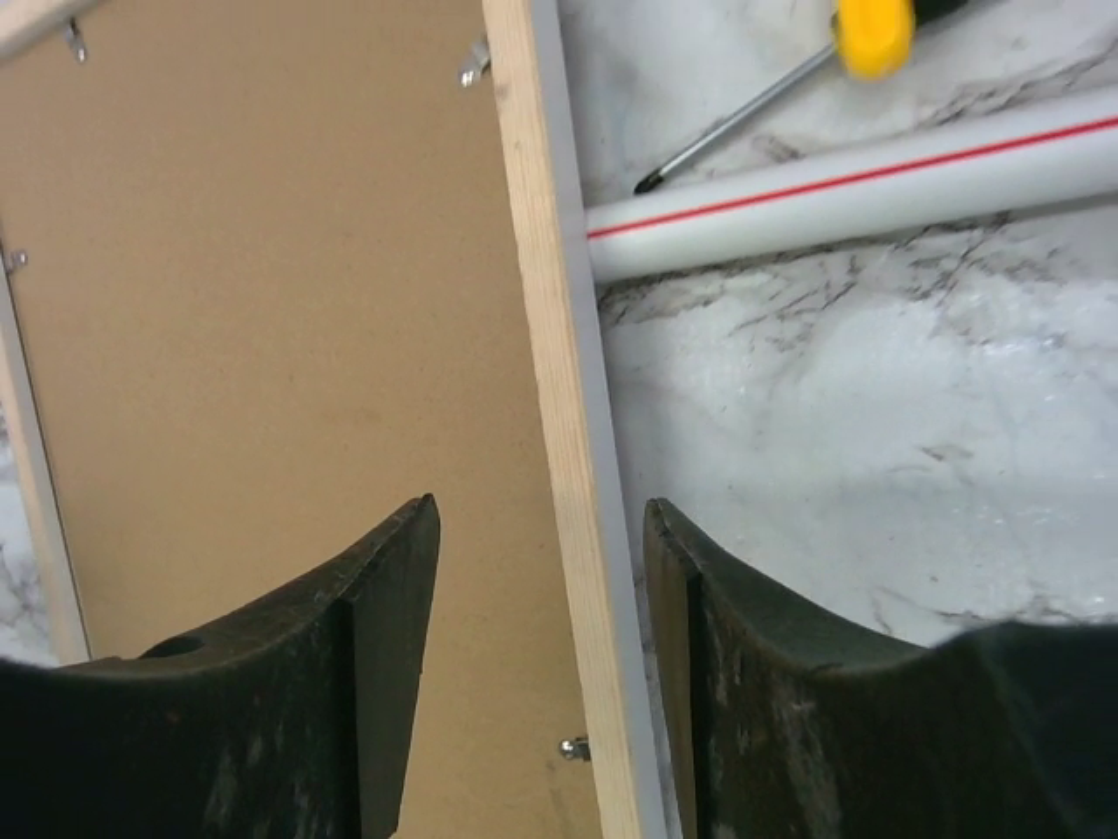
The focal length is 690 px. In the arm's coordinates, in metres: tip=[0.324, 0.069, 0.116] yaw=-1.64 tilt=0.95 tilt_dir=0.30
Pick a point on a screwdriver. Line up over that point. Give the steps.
Screwdriver: pixel (870, 30)
Where the gripper would land: (683, 475)
Gap right in the image ≈ 0.065 m
Gap up in the image ≈ 0.121 m
Image right, in the arm's axes = (cos(yaw), sin(yaw)) = (cos(-1.64), sin(-1.64)) = (-0.069, -0.998)
Image up, in the arm's axes = (-sin(yaw), cos(yaw)) = (0.998, -0.069)
Move = gap right * image right + gap up * image up = 0.065 * (-0.069, -0.998) + 0.121 * (0.998, -0.069) = (0.116, -0.073) m
Goal = tip + move = (0.324, 0.069) + (0.116, -0.073) = (0.440, -0.004) m
Distance to move = sqrt(0.116^2 + (-0.073)^2) = 0.137 m
Lined up before moving (within 0.02 m)? 0.137 >= 0.02, so no
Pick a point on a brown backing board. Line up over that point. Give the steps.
Brown backing board: pixel (269, 301)
Where the gripper would land: (683, 475)
Gap right in the image ≈ -0.156 m
Gap up in the image ≈ 0.069 m
Image right, in the arm's axes = (cos(yaw), sin(yaw)) = (cos(-1.64), sin(-1.64)) = (-0.069, -0.998)
Image up, in the arm's axes = (-sin(yaw), cos(yaw)) = (0.998, -0.069)
Move = gap right * image right + gap up * image up = -0.156 * (-0.069, -0.998) + 0.069 * (0.998, -0.069) = (0.080, 0.151) m
Goal = tip + move = (0.324, 0.069) + (0.080, 0.151) = (0.404, 0.220) m
Distance to move = sqrt(0.080^2 + 0.151^2) = 0.171 m
Lined up before moving (within 0.02 m)? 0.171 >= 0.02, so no
